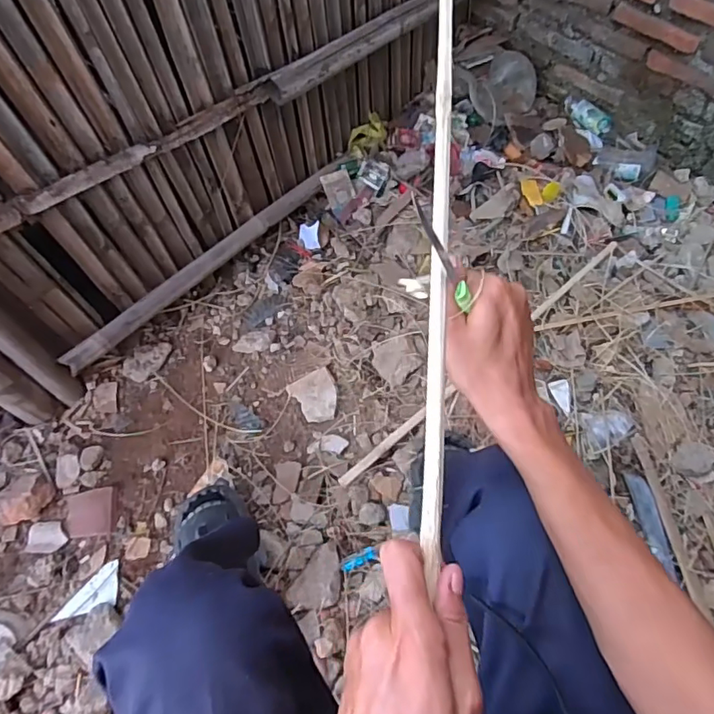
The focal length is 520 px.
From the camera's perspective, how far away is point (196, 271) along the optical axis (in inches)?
47.29

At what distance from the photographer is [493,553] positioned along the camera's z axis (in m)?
0.475

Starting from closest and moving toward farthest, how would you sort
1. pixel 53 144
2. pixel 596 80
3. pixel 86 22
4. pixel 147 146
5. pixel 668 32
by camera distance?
pixel 86 22
pixel 53 144
pixel 147 146
pixel 668 32
pixel 596 80

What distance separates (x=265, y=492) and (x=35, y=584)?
1.362 feet

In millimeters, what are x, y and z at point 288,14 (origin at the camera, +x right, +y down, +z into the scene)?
(-139, -706, 1004)

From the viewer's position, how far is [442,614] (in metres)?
0.320

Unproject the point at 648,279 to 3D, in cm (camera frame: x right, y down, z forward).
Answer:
(69.6, -18.9, 118.3)

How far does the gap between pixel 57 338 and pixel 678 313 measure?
4.353 ft

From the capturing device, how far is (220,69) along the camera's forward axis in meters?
0.978

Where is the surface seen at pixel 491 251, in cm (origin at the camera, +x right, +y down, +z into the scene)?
(33.0, -26.3, 122.4)

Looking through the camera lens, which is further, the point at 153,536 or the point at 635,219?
the point at 635,219

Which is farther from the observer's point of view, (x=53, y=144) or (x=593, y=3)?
(x=593, y=3)

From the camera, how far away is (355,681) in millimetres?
306

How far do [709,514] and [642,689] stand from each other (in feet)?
2.431

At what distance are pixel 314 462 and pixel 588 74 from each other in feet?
4.215

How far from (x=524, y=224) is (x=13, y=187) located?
1.064 m

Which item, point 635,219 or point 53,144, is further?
point 635,219

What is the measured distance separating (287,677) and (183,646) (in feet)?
0.292

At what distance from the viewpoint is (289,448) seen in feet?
3.590

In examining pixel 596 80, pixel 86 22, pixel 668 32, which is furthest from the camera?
pixel 596 80

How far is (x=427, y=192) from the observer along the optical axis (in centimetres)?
132.0

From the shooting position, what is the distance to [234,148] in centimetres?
110.5

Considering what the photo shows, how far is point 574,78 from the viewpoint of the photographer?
1.401m
